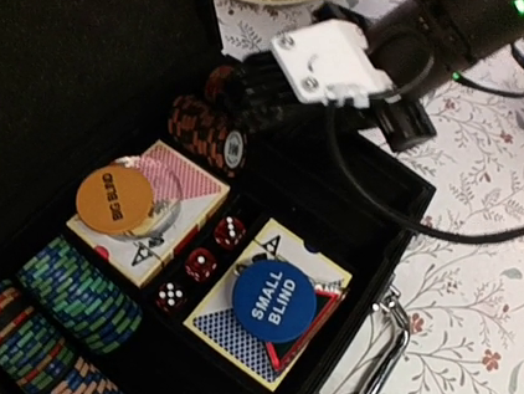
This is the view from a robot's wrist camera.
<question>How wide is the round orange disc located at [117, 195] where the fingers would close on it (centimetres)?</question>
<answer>I'd say 4.8cm.</answer>
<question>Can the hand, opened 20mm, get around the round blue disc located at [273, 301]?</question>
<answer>No.</answer>
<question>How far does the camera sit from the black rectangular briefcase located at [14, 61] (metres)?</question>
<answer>0.208m from the camera.</answer>
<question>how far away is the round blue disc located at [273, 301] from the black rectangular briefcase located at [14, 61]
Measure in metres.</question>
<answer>Around 0.203m.</answer>
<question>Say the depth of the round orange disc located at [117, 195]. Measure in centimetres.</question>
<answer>Roughly 25.4cm.</answer>
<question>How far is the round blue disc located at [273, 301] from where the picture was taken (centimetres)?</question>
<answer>23.4cm or so.</answer>
